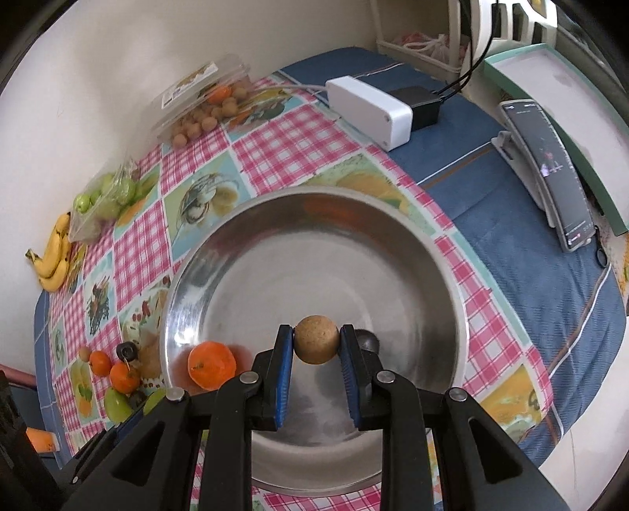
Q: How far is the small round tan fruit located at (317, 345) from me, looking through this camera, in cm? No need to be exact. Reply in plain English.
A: In camera coordinates, the small round tan fruit located at (317, 345) has a depth of 11 cm.
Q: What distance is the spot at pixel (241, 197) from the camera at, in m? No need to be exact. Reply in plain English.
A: The spot at pixel (241, 197) lies at roughly 0.25 m from the camera.
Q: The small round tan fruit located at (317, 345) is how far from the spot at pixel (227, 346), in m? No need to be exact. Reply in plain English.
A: The estimated distance from the small round tan fruit located at (317, 345) to the spot at pixel (227, 346) is 0.11 m.
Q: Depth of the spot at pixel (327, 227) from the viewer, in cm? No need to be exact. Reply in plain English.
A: The depth of the spot at pixel (327, 227) is 20 cm.
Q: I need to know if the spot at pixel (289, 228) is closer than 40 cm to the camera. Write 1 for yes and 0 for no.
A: 1
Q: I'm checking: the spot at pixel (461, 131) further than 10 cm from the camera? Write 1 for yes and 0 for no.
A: 1
